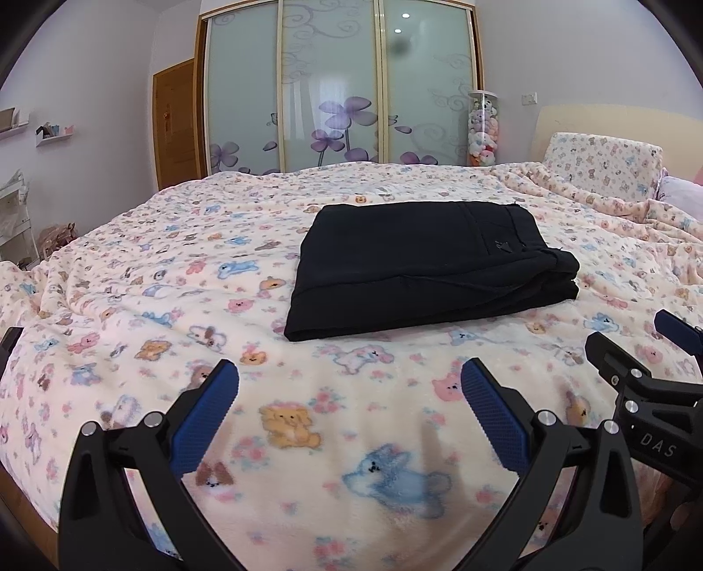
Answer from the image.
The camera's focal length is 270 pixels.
Operator: What depth does the camera see the wooden door @ (176,128) at, in cm? Just the number.
Robot: 223.6
Operator: Is pixel (555,388) more remote from the camera than pixel (204,80)? Answer yes or no.
Robot: no
Operator: Can you tell how far pixel (260,196) is from the camera, in cm? Just the number.
Robot: 75.5
Operator: in the picture how much farther away pixel (493,265) is than pixel (366,410)
(in cm) Just the number.
Robot: 9.4
Operator: Estimate, in the real 3D scene, the distance from the wooden door @ (176,128) to pixel (555,388). (in cm) Just the number.
Robot: 357.0
Operator: Give me the difference in range between pixel (337,460) and pixel (190,431), the first being farther. (in cm) Just the number.
Robot: 4.5
